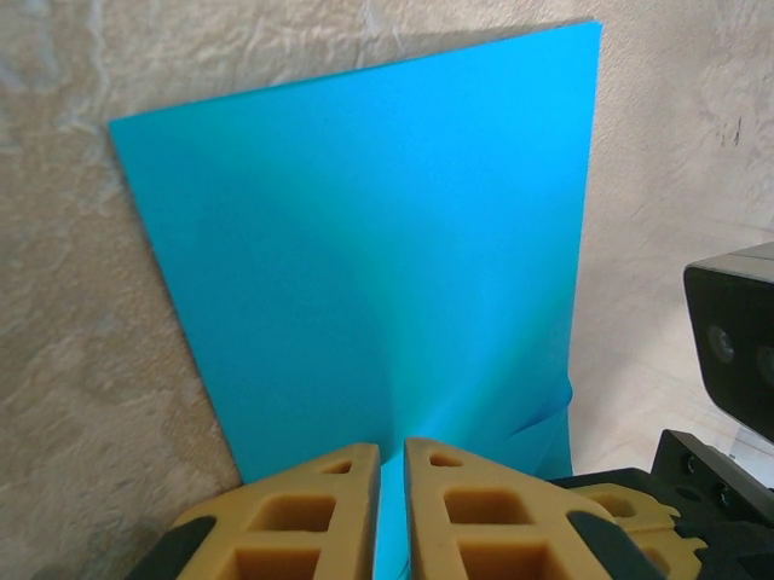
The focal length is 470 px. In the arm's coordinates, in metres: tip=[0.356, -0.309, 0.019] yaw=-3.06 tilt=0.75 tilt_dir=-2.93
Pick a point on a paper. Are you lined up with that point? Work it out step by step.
Paper: at (364, 232)
Where the gripper would land, going straight down: (381, 455)
Gap right in the image ≈ -0.005 m
Gap up in the image ≈ 0.047 m
Image right, in the arm's axes = (cos(yaw), sin(yaw)) = (cos(-3.06), sin(-3.06)) = (-0.997, -0.082)
Image up, in the arm's axes = (-sin(yaw), cos(yaw)) = (0.082, -0.997)
Move = gap right · image right + gap up · image up = -0.005 · (-0.997, -0.082) + 0.047 · (0.082, -0.997) = (0.009, -0.046) m
New position = tip + move = (0.356, -0.309) + (0.009, -0.046) = (0.365, -0.355) m
Length of the move = √(0.009² + (-0.046)²) = 0.047 m
Lined up (within 0.02 m)? 0.047 ≥ 0.02, so no
